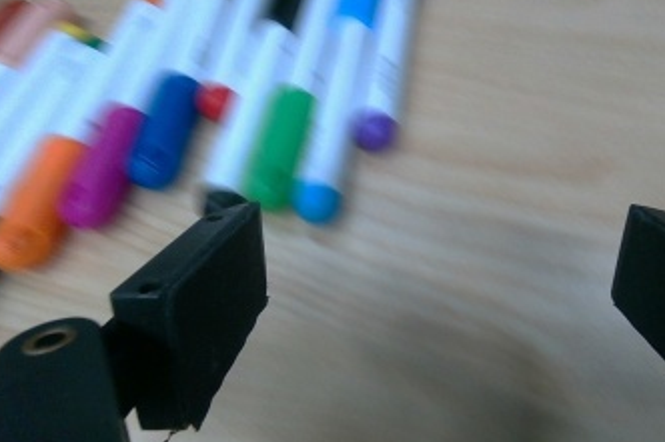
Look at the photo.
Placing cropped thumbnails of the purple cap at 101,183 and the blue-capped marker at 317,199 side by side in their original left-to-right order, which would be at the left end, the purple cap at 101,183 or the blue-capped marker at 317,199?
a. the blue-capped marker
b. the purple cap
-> b. the purple cap
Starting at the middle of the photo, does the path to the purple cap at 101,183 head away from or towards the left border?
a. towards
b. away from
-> a. towards
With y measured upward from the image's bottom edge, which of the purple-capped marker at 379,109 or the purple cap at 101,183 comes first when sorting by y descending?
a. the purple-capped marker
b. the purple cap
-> a. the purple-capped marker
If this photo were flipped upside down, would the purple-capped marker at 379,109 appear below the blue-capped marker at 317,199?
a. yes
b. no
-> a. yes
